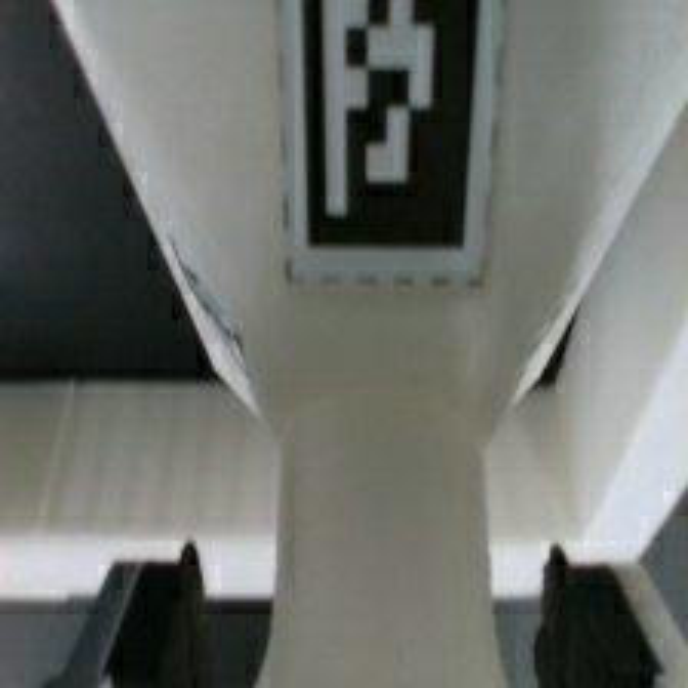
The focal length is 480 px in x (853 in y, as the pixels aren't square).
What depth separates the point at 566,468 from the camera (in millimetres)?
142

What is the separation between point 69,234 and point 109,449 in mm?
38

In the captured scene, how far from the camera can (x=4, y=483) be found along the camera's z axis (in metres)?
0.14

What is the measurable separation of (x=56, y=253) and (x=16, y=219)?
0.033 feet

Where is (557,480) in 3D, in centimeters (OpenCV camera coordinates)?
(6.1, 2.3, 14.1)

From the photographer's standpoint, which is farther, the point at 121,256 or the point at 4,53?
the point at 121,256

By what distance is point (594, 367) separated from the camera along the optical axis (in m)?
0.12

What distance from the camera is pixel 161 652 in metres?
0.08

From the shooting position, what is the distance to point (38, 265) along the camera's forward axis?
132 mm

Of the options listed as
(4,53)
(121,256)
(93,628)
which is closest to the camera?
(93,628)

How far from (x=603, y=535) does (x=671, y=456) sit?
0.03 meters

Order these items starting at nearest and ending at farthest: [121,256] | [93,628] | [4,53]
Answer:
[93,628] → [4,53] → [121,256]

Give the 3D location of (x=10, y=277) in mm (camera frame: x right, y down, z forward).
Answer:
(-94, -9, 135)

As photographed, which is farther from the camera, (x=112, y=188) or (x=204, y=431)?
(x=204, y=431)

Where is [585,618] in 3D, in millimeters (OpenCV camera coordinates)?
(39, 26, 81)

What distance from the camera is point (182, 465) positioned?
5.66 inches

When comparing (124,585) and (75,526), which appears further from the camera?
(75,526)

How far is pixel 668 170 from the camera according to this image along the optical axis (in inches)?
3.83

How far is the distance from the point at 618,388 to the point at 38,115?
0.462ft

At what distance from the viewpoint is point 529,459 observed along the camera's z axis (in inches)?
5.65

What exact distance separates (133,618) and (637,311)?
10.8 centimetres

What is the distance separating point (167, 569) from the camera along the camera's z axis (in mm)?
86

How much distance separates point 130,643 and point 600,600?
0.08m
